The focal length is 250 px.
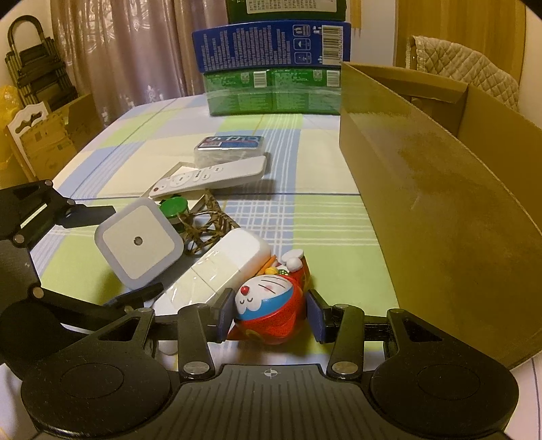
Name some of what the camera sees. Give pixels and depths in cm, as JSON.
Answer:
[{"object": "cardboard box", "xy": [437, 190], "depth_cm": 10.9}, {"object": "checked table", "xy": [322, 217], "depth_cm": 24.8}, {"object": "cat figurine", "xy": [271, 305], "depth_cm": 12.0}]

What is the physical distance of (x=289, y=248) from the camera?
0.223 meters

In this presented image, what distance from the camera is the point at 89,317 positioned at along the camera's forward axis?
0.111 m

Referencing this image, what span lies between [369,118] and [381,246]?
0.116 metres

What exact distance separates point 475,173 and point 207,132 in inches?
16.51

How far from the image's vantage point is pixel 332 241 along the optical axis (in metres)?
0.225

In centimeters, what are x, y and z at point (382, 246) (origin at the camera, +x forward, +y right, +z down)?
(20.6, 9.7, 1.0)

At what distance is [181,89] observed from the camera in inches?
50.64

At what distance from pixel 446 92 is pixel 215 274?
1.241 ft

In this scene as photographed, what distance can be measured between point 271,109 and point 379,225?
0.339 m

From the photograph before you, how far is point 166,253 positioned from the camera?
0.618 feet

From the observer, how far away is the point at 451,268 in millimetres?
100

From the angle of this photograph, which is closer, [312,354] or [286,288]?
[286,288]

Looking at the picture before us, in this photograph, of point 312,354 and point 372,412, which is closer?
point 372,412

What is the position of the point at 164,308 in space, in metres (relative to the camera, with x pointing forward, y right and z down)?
(0.163, -0.076, 0.053)

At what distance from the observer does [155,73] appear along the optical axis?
3.975 feet

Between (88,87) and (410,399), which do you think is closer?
(410,399)

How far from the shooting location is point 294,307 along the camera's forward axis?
0.406 feet
